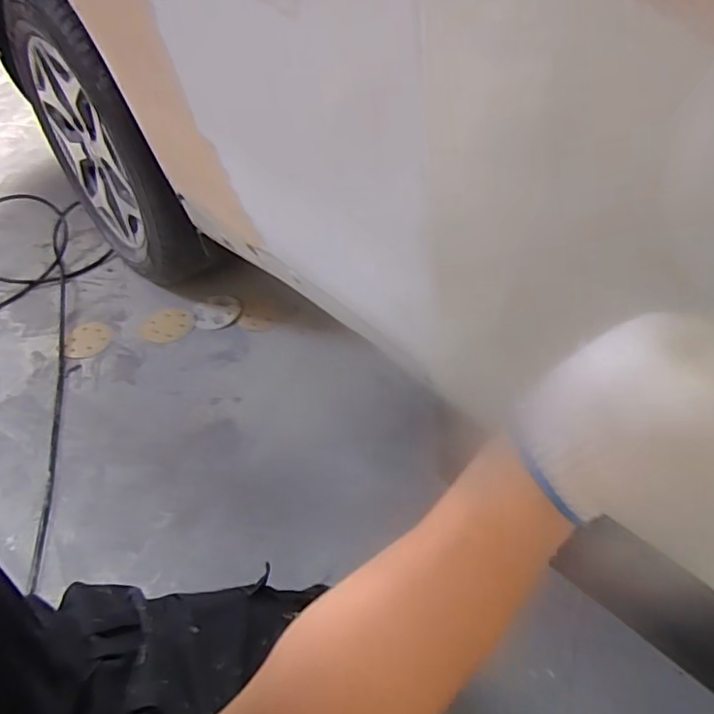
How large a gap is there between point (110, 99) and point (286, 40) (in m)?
0.719

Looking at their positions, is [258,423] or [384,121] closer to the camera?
[384,121]

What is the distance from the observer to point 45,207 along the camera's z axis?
1889 millimetres

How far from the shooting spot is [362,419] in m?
1.203

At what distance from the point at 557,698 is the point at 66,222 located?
1.815 m

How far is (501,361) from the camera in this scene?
56.5 centimetres

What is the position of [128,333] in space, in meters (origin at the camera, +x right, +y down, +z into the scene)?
(-0.561, -0.058, 1.430)

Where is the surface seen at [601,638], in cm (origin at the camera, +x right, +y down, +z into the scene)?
(31.9, 36.7, 75.9)

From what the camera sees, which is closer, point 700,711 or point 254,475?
point 700,711

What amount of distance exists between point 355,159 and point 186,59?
30.1cm

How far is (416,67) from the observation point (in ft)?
1.563

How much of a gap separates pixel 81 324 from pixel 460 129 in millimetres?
1268

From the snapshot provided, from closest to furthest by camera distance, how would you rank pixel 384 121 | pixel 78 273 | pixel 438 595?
pixel 438 595
pixel 384 121
pixel 78 273

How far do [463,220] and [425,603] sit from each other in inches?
14.24

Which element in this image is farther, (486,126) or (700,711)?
(700,711)

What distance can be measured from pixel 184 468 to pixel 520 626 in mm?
664

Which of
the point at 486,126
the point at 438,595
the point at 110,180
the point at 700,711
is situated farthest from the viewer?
the point at 110,180

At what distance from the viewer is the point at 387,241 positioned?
61.6 centimetres

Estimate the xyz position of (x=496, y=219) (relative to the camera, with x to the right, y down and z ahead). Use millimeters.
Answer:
(126, -124, 526)

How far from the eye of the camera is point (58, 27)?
1.123 metres

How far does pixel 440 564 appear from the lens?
305 mm

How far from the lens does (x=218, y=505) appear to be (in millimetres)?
1066

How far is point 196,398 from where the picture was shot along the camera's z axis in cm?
124.2
